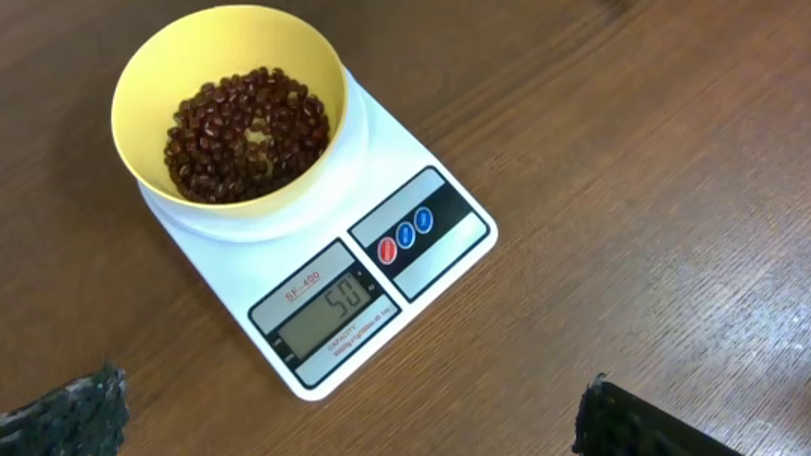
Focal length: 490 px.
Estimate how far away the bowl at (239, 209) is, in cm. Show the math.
Real span ≈ 11.8 cm
Opposite edges: (117, 80), (338, 135)
Apparent span = √((338 − 117)² + (135 − 80)²) = 228 px
Depth = focal length × real span ÷ apparent span = 490 × 11.8 ÷ 228 = 25.4 cm
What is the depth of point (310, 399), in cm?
26.2
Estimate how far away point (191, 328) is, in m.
0.289
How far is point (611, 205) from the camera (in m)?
0.314
